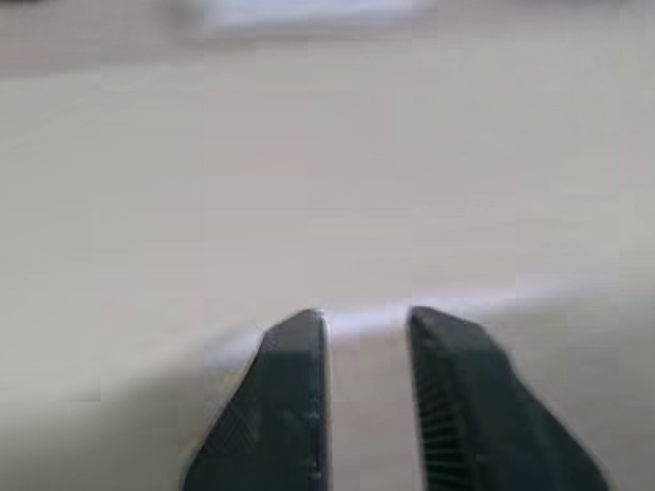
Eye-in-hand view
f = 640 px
[request] At what distance from the camera does the point at [459, 402] appear?
(A) 15.2 cm (B) 7.1 cm (C) 3.3 cm
[reply] B
[request] Where along the depth axis is the point at [216, 446], counting from the camera?
(A) 3.4 cm (B) 6.5 cm (C) 12.4 cm (D) 1.7 cm
[reply] B
[request] Depth of the point at [501, 388] from the viewer?
(A) 13.6 cm (B) 7.2 cm
[reply] B
[request] For this image, determine the depth of the point at [433, 483].
(A) 1.3 cm (B) 4.3 cm (C) 2.4 cm (D) 7.7 cm
[reply] D
[request] what is distance of the point at [250, 384] to the camera
(A) 4.1 cm (B) 2.3 cm (C) 7.3 cm
[reply] C
[request] If you measured straight from the point at [501, 388] to the point at [433, 483] with a ruler, what would you get?
[reply] 1.6 cm
